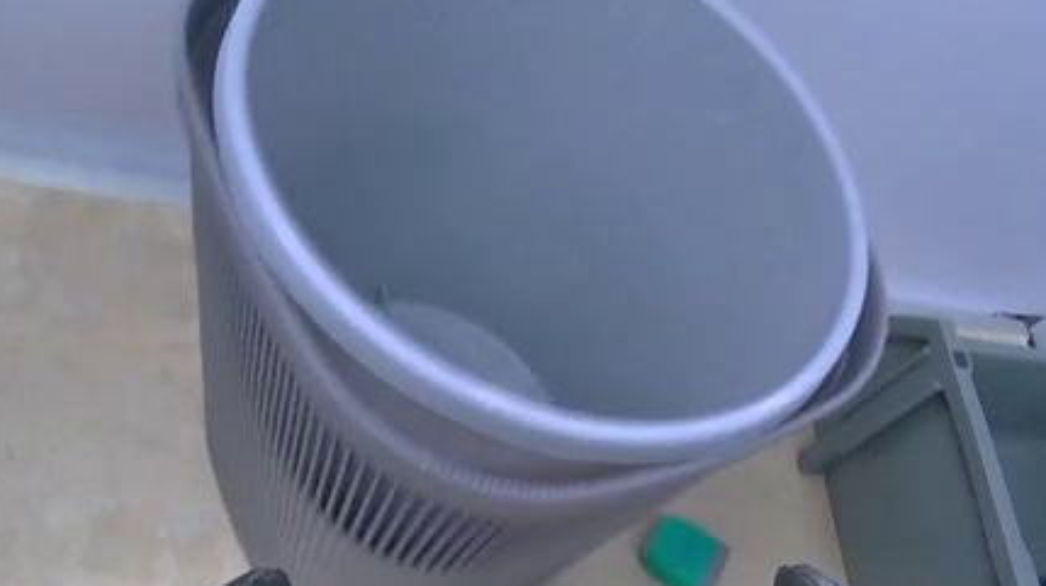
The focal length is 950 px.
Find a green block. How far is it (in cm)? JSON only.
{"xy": [679, 553], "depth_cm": 62.2}
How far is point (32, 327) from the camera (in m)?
0.547
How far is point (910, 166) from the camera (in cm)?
71.7
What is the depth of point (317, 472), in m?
0.333
